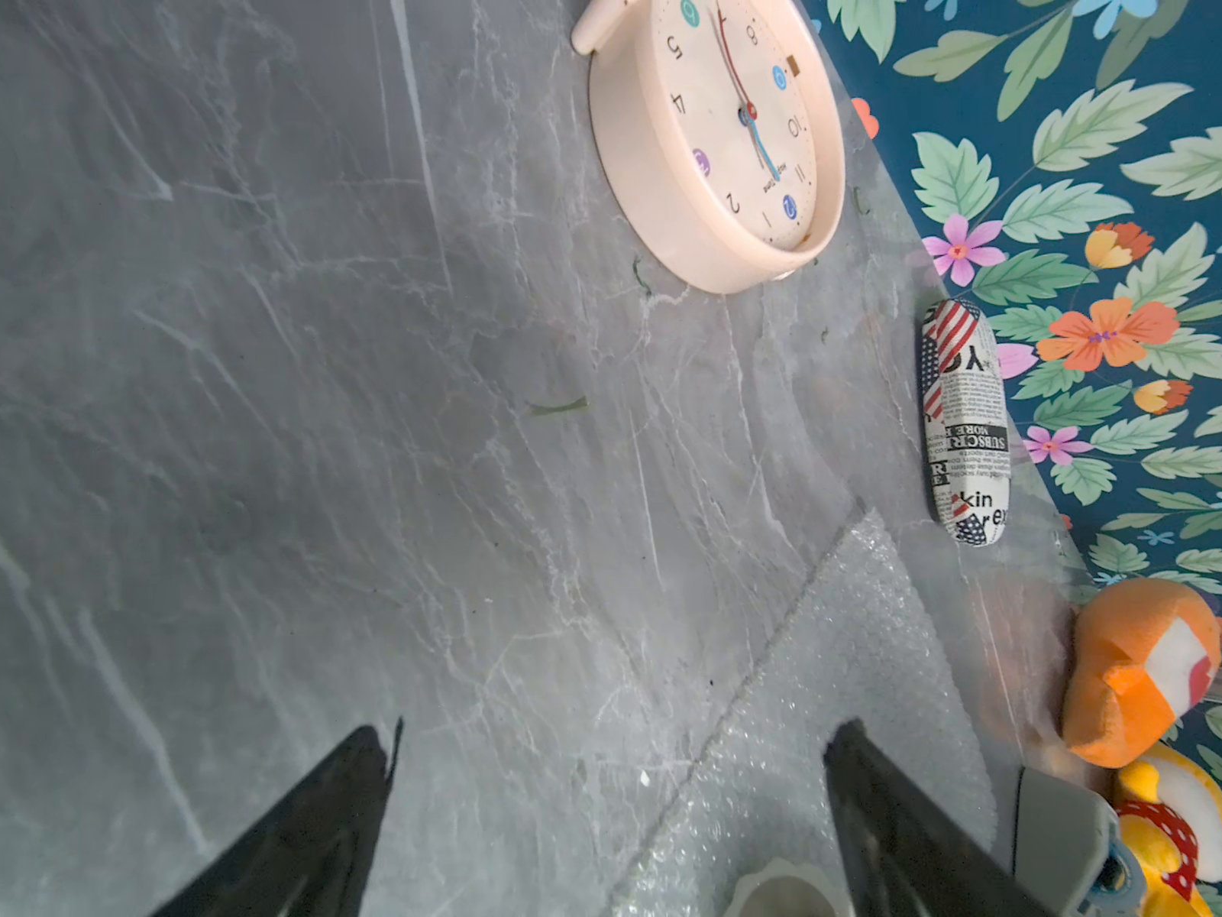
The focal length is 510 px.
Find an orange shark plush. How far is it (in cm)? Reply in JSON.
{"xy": [1146, 635], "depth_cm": 46.5}
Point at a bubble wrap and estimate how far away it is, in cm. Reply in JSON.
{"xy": [851, 657], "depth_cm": 27.8}
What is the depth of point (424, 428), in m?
0.156
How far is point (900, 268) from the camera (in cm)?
36.5
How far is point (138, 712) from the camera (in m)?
0.113
